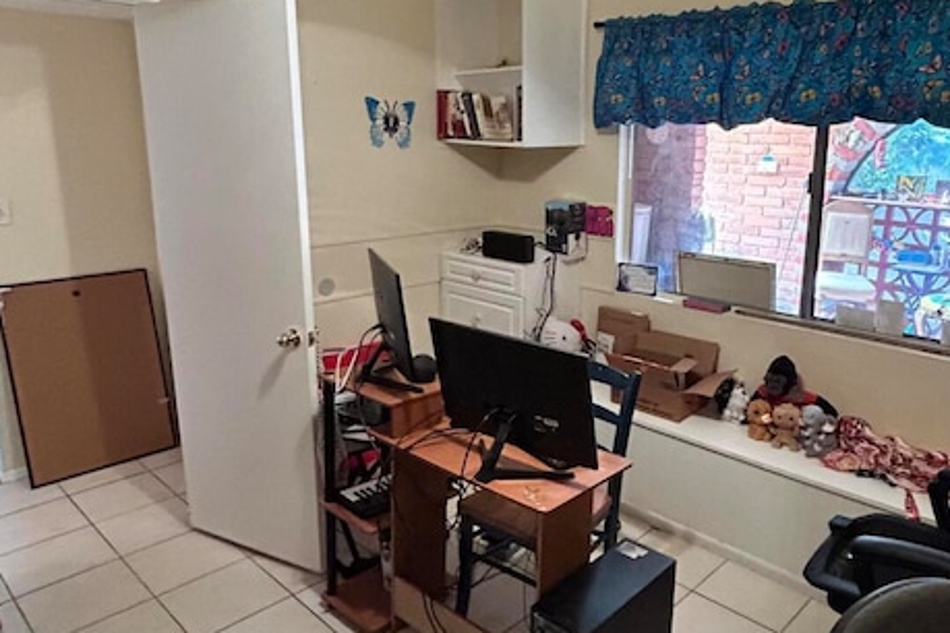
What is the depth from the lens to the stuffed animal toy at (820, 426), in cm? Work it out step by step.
Opposite edges: (820, 401), (820, 458)
Physical span across the view ~ 22.1 cm
Span in the image = 458 - 401 = 57 px
Focal length ~ 690 px
Depth = focal length * physical span / span in the image = 690 * 22.1 / 57 = 267.5 cm
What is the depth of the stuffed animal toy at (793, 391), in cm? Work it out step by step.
Opposite edges: (761, 381), (838, 413)
Physical span across the view ~ 34.8 cm
Span in the image = sqrt((838 - 761)**2 + (413 - 381)**2) = 83 px
Depth = focal length * physical span / span in the image = 690 * 34.8 / 83 = 289.3 cm
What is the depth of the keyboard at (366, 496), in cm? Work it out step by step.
Opposite edges: (336, 496), (390, 496)
Physical span across the view ~ 19.3 cm
Span in the image = 390 - 336 = 54 px
Depth = focal length * physical span / span in the image = 690 * 19.3 / 54 = 246.6 cm
